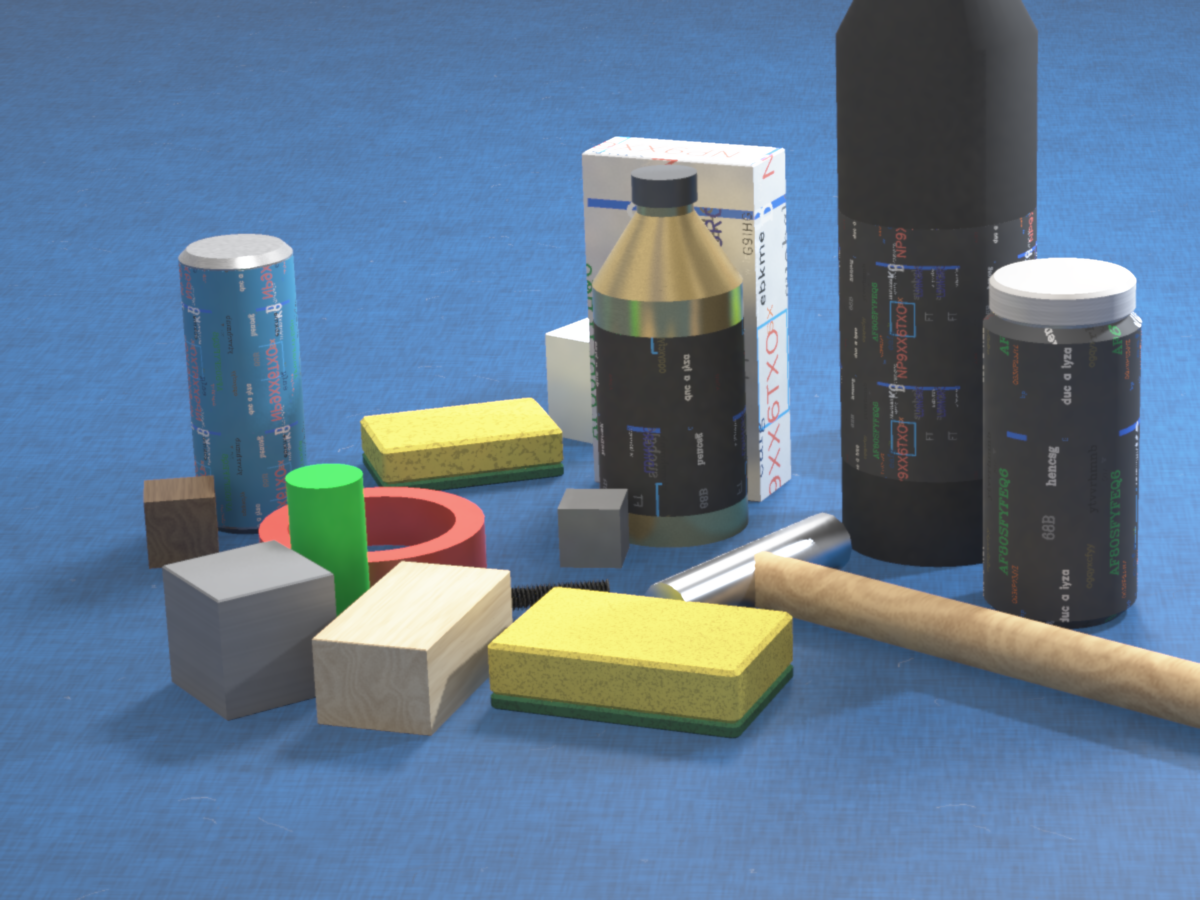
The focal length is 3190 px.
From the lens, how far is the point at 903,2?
136.1 centimetres

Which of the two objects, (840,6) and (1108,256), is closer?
(1108,256)

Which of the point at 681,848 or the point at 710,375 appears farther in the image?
the point at 710,375

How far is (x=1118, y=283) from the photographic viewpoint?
131.2cm

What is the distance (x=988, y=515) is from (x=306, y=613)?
11.48 inches

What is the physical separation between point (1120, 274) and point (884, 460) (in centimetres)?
15.1

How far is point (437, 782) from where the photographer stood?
4.003ft

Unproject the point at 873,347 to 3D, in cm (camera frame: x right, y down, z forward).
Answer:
(12.0, -4.5, 140.6)

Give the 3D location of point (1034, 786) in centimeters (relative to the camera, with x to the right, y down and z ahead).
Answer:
(16.3, 12.6, 119.6)

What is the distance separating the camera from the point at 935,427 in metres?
1.404

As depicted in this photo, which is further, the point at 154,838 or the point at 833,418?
the point at 833,418

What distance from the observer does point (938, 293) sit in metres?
1.385

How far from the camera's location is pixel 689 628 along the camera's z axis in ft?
4.219

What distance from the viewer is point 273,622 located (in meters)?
1.285

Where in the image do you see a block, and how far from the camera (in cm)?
(180,519), 145.5 cm

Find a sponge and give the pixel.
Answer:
(462, 446)

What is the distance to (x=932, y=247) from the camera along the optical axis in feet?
4.525

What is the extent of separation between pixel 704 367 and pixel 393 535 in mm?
167

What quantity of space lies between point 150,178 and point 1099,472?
3.472ft
